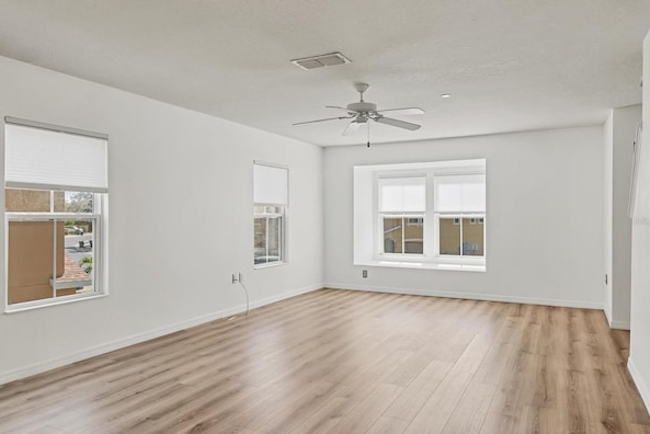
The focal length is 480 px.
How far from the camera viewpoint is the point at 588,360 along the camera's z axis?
420cm

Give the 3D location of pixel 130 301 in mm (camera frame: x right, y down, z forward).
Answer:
(-1901, 832, 4677)

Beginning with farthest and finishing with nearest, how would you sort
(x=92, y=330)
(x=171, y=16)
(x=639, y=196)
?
(x=92, y=330)
(x=639, y=196)
(x=171, y=16)

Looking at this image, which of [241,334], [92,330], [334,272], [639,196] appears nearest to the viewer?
[639,196]

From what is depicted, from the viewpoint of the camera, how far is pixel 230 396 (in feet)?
11.0

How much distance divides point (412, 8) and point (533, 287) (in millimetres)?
5150

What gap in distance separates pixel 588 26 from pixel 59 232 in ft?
14.2

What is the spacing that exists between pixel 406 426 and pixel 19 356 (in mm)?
2978

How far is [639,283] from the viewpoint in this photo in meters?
3.50

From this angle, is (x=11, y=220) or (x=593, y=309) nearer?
(x=11, y=220)

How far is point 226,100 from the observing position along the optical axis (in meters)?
4.95

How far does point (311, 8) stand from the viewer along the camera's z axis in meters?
2.80

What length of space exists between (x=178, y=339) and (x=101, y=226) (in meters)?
1.37

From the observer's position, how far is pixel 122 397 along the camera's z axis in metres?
3.32

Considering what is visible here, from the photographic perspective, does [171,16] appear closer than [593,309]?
Yes

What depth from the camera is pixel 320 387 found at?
11.6 feet

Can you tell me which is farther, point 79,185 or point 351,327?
point 351,327

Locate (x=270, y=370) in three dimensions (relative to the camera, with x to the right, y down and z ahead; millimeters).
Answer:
(-448, 1257, 3904)

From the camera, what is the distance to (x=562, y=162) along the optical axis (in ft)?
21.6

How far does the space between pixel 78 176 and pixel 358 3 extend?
2.91 meters

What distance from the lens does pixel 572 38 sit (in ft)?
10.9

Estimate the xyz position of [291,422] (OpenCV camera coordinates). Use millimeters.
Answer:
(-209, 1262, 2937)

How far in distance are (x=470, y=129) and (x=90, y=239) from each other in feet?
16.3
